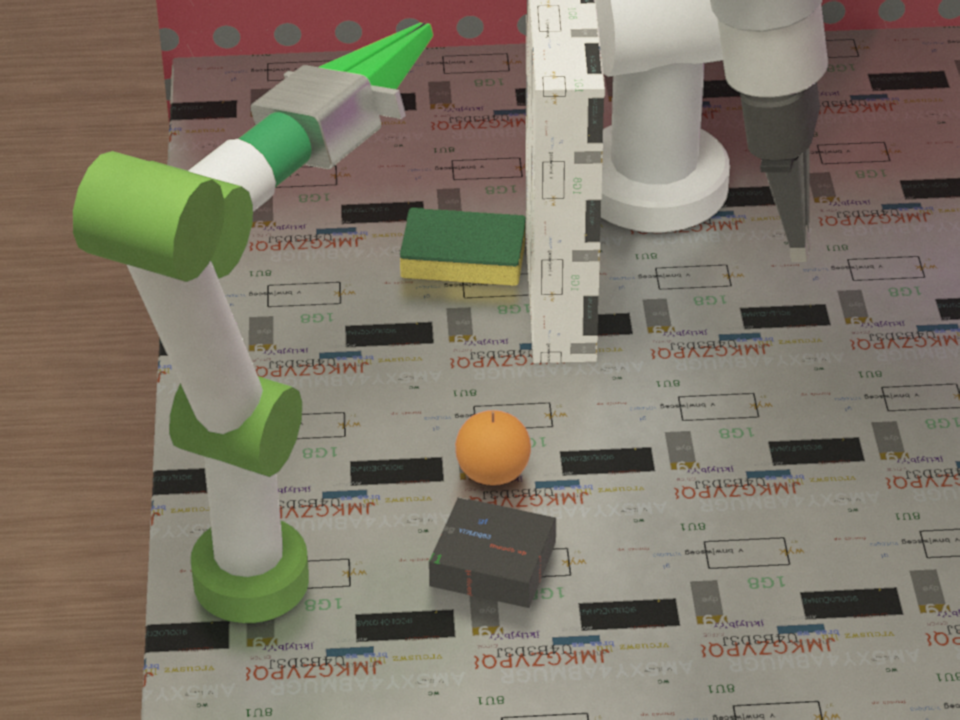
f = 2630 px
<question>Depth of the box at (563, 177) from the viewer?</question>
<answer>Around 2.10 m</answer>
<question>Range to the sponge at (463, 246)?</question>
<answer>Around 2.31 m</answer>
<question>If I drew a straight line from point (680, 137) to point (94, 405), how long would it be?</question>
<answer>Around 1.37 m</answer>
